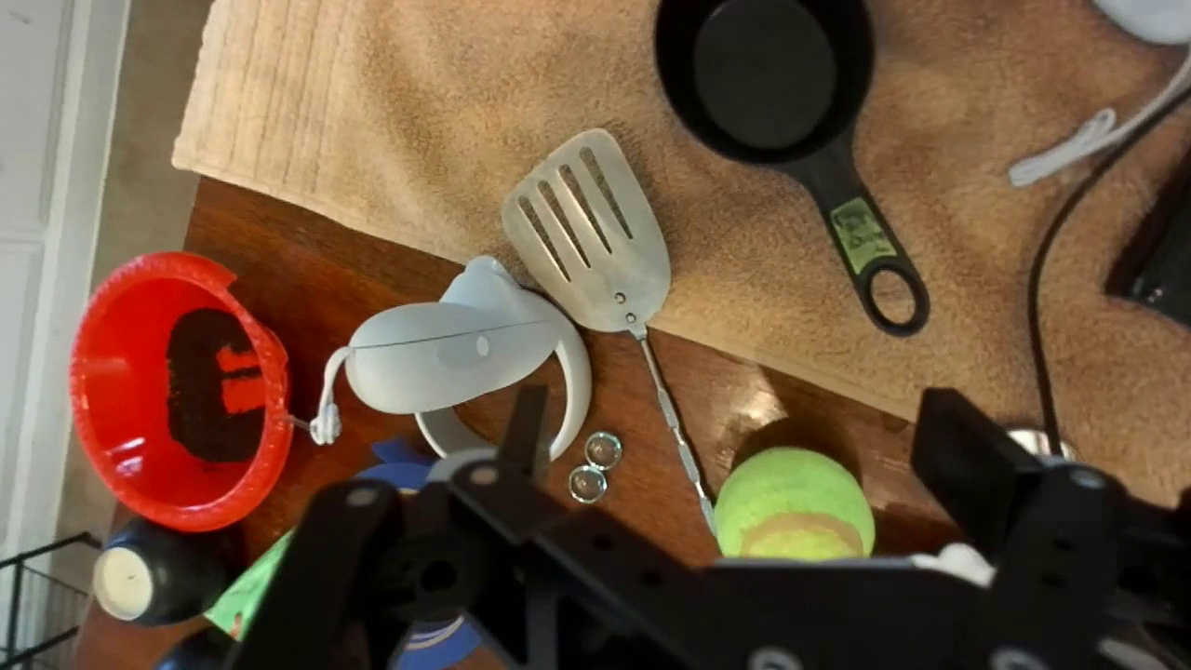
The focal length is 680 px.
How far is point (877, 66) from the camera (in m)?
0.29
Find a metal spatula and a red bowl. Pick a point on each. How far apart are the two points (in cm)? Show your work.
Metal spatula: pixel (596, 232), depth ≈ 31.5 cm
Red bowl: pixel (86, 392), depth ≈ 38.1 cm
Difference in the image plane ≈ 29.6 cm
Depth difference = 38.1 - 31.5 = 6.6 cm
Total distance = sqrt(difference in the image plane^2 + depth difference^2) = sqrt(29.6^2 + 6.6^2) = 30.3 cm
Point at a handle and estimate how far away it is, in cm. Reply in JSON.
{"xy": [836, 186], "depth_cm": 26.5}
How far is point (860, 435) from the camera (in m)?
0.31
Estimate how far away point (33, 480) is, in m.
1.45
